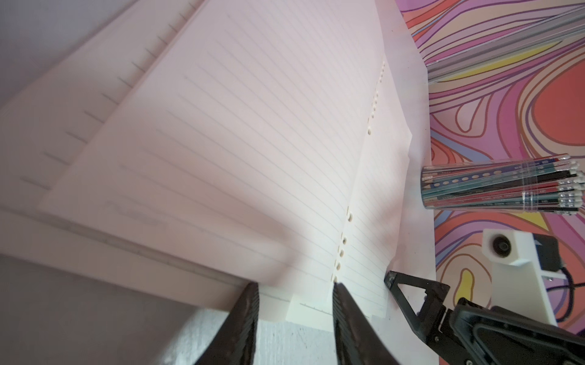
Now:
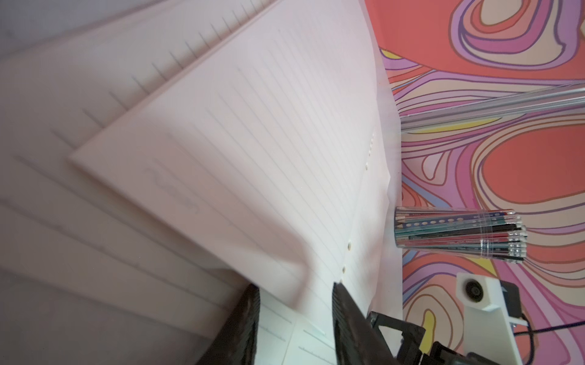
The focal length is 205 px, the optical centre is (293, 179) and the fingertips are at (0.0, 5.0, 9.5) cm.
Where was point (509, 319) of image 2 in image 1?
[542, 273]
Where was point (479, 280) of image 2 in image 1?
[507, 235]
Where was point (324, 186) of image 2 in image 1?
[311, 158]
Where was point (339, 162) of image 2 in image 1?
[330, 131]
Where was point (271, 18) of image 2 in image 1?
out of view
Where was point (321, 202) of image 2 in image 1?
[308, 173]
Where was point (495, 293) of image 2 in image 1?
[526, 248]
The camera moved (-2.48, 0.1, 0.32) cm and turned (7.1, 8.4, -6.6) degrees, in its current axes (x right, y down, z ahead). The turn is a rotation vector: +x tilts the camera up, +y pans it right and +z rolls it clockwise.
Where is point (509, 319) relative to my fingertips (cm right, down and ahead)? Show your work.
Same point in image 1: (542, 273)
Lens distortion: small
With the camera's turn undone = (542, 273) rotated by (-7.1, -8.4, 6.6) degrees = (480, 314)
Parallax in x = 480 − 509 = -29 px
Pixels from centre = 480 − 293 = 187 px
Depth = (focal length × move right − pixels from centre × move ahead) / parallax = (205 × (-2.48) − 187 × 0.32) / (-29) = (-508.4 − 59.84) / (-29) = -568.24 / (-29) = 19.6 cm
Right of the camera ≈ 20.7 cm
Down from the camera ≈ 12.6 cm
From the fingertips = (right, down, depth) − fingertips = (20.7, 12.6, 19.6) − (0.0, 5.0, 9.5) = (20.7, 7.6, 10.1) cm
Between the fingers? no
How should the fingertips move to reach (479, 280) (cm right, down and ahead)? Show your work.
Same point in image 1: (507, 235)
Lens distortion: small
With the camera's turn undone = (507, 235) rotated by (-7.1, -8.4, 6.6) degrees = (452, 275)
Parallax in x = 452 − 479 = -27 px
Pixels from centre = 452 − 293 = 159 px
Depth = (focal length × move right − pixels from centre × move ahead) / parallax = (205 × (-2.48) − 159 × 0.32) / (-27) = (-508.4 − 50.88) / (-27) = -559.28 / (-27) = 20.7 cm
Right of the camera ≈ 18.8 cm
Down from the camera ≈ 9.5 cm
From the fingertips = (right, down, depth) − fingertips = (18.8, 9.5, 20.7) − (0.0, 5.0, 9.5) = (18.8, 4.5, 11.2) cm
Between the fingers? no
